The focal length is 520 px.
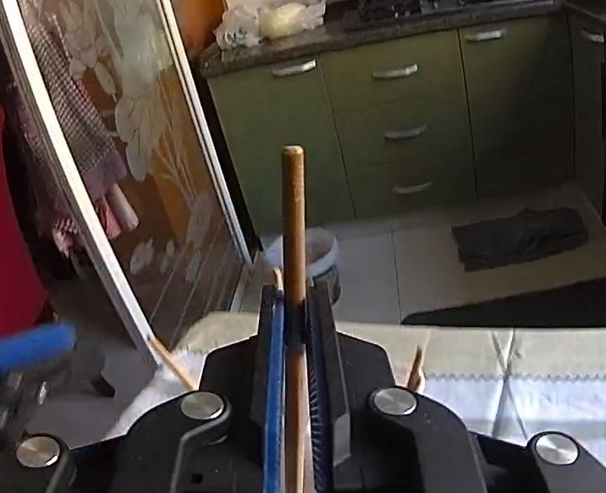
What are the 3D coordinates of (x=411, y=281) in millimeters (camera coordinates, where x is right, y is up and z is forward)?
(372, -124, 1765)

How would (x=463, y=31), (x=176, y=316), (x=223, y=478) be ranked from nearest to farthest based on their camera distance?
(x=223, y=478) < (x=176, y=316) < (x=463, y=31)

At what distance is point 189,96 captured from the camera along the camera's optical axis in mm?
1629

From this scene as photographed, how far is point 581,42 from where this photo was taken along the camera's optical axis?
1.396 metres

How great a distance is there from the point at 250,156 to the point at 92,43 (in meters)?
0.862

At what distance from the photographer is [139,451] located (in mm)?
71

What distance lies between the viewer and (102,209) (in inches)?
41.66

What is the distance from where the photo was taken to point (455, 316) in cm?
155.3

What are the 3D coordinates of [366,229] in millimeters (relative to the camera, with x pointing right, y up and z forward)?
(250, 63, 2042)

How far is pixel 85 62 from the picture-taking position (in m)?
1.037

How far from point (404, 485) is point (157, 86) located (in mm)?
1489

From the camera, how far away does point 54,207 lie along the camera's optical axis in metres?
1.327

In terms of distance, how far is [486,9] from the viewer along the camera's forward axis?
150.3cm

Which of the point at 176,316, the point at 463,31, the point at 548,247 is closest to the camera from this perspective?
the point at 176,316

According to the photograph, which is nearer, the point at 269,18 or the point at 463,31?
the point at 463,31

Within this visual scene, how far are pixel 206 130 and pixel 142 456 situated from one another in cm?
175.4

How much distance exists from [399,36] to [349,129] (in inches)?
14.57

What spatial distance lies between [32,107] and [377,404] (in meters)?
0.961

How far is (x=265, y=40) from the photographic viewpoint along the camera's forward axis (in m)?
1.818

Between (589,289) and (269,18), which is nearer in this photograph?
(589,289)

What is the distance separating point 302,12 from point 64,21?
1.049 metres

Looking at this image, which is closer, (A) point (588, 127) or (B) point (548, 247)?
(A) point (588, 127)

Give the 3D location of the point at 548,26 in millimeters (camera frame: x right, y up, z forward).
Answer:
(822, 700, 1479)
